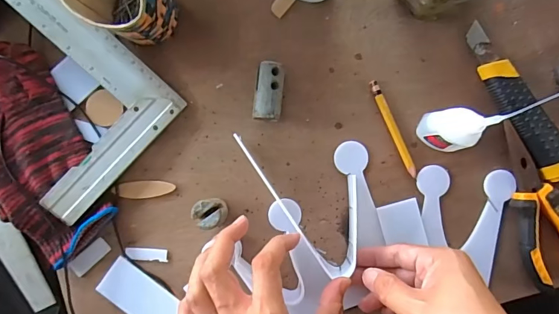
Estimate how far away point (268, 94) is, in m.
0.360
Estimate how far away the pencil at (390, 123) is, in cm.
38.2
